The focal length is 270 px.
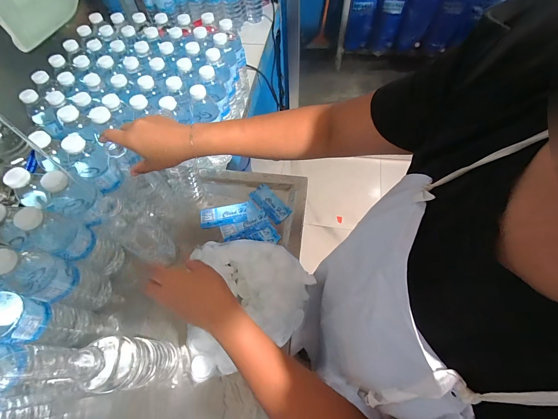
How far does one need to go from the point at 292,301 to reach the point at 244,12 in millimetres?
1024

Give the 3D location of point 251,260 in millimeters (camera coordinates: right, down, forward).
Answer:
(-46, 85, 452)

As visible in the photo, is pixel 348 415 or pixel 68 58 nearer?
pixel 348 415

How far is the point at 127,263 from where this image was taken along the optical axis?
1.717ft

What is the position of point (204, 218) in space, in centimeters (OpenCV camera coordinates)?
(-16.0, 2.0, 57.7)

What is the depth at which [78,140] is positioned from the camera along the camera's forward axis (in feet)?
1.38

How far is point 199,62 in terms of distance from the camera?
2.072 ft

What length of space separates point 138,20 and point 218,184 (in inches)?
19.59

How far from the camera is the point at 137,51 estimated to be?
2.040ft

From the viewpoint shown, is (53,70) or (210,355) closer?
(210,355)

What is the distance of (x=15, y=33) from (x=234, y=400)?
0.84m

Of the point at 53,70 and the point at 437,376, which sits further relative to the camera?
the point at 53,70

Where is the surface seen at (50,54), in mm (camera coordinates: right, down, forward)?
(-532, -360, 609)

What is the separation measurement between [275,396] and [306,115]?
35.3cm

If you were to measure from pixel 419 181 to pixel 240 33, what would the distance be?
1003mm

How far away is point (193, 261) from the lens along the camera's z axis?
1.283 feet

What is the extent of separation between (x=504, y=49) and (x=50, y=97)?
0.72 m

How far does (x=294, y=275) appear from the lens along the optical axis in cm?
44.9

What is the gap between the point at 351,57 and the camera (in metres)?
2.13

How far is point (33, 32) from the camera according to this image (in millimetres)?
584

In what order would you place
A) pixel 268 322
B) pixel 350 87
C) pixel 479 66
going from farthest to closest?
pixel 350 87 → pixel 268 322 → pixel 479 66

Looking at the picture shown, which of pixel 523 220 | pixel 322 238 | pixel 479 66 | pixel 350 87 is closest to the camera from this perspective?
pixel 523 220

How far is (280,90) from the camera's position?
142.6cm
